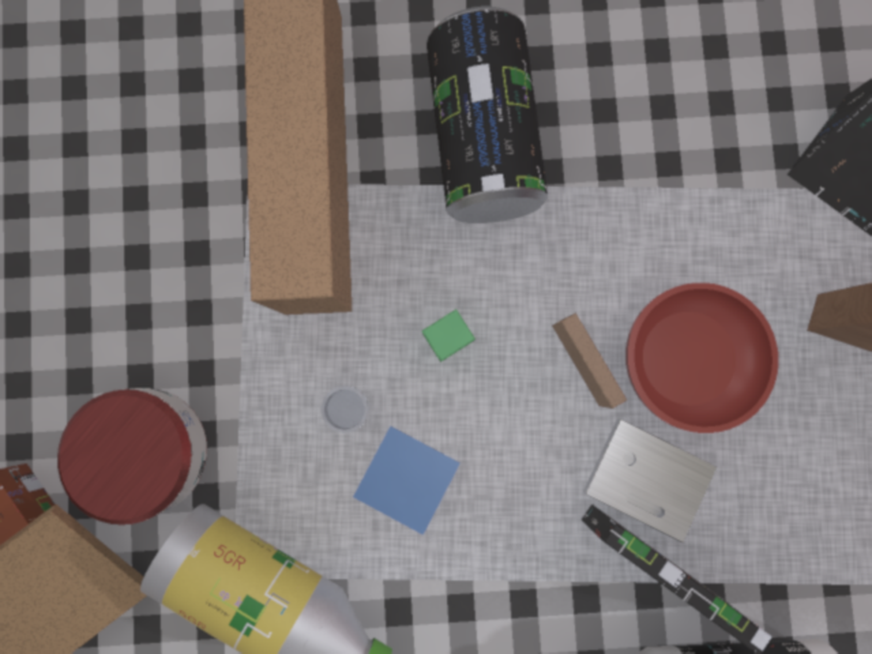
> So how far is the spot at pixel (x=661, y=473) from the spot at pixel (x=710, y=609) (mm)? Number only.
86
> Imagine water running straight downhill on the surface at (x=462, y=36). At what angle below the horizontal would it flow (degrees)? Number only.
21
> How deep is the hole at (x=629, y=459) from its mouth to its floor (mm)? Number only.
4
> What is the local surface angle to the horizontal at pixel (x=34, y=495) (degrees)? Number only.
90
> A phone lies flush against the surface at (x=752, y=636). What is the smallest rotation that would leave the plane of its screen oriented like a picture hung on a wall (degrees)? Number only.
90
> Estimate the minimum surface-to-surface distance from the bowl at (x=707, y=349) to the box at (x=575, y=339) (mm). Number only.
9
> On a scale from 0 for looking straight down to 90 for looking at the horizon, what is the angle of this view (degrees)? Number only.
5
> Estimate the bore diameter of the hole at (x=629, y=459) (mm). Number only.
9
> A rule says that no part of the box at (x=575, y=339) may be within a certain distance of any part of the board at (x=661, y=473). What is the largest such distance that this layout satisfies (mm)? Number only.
13
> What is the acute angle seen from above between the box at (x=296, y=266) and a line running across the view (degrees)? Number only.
87
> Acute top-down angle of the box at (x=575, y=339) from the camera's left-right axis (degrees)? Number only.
60
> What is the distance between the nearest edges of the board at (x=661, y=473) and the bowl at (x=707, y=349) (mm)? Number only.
15
